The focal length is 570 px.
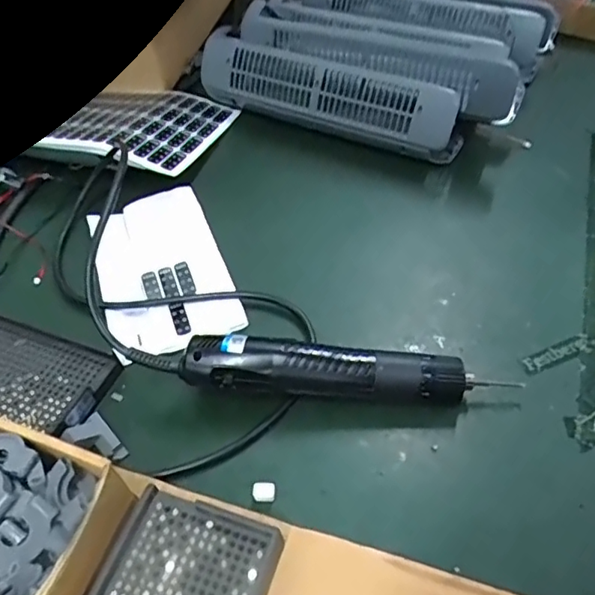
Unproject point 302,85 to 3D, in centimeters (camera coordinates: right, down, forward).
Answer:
(0.5, -22.6, 60.5)

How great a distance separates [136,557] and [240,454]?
0.299ft

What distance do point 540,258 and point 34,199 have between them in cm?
49.6

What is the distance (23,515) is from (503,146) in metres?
0.548

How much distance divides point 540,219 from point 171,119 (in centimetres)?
39.5

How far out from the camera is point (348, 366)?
39.5 cm

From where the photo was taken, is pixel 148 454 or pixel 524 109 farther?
pixel 524 109

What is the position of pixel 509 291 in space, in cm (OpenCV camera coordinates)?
(17.6, -0.5, 47.0)

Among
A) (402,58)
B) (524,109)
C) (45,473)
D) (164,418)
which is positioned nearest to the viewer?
(45,473)

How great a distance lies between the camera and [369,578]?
330 millimetres

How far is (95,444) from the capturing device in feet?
1.309

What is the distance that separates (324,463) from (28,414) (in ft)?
0.708

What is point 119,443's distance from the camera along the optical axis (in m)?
0.397

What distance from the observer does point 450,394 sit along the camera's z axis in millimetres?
393

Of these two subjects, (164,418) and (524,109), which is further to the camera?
(524,109)

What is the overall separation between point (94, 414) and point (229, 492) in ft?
0.388

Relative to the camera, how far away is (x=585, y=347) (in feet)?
1.443

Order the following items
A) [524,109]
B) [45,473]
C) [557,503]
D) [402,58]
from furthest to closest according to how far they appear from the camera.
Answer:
[524,109]
[402,58]
[557,503]
[45,473]

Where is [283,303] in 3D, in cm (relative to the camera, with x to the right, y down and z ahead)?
(-1.2, 0.5, 47.2)

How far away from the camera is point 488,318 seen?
45.9 cm

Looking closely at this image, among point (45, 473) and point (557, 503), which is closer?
point (45, 473)

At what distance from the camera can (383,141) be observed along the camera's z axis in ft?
1.894

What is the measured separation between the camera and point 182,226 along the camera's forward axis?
0.540 metres
